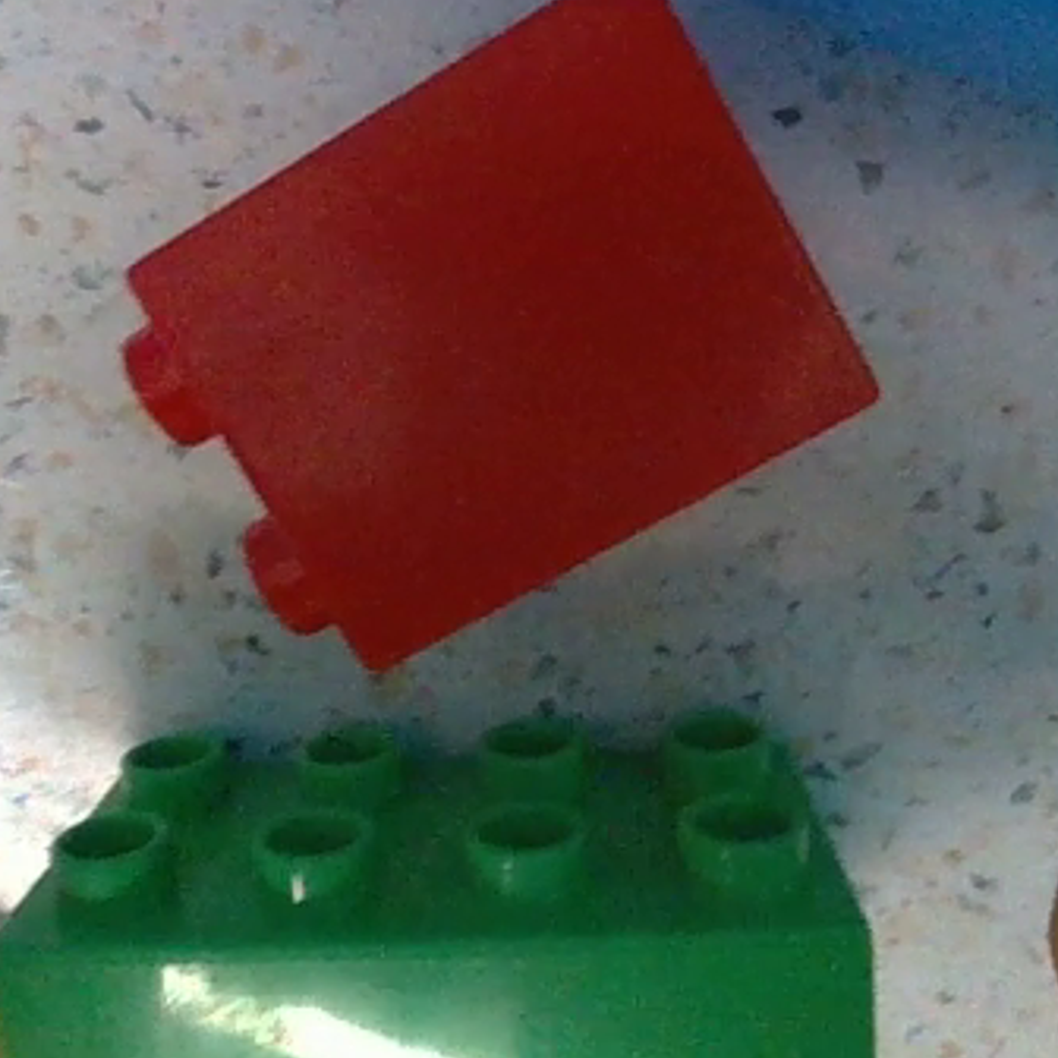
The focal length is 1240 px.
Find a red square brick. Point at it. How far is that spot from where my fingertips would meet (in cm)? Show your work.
Where the fingertips would meet: at (479, 886), depth: about 9.3 cm
Red square brick: at (505, 316), depth: about 7.7 cm
Ahead = object depth - fingertip depth = 7.7 - 9.3 = -1.6 cm
Right of the fingertips: about 0.1 cm
Down from the fingertips: about -4.2 cm
Total distance = sqrt(ahead^2 + right^2 + down^2) = sqrt((-1.6)^2 + 0.1^2 + (-4.2)^2) = 4.5 cm
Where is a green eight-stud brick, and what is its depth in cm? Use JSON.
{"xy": [432, 946], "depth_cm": 8.6}
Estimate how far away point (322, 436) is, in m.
0.079
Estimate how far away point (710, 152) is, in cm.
7.5
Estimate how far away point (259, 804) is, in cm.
10.9
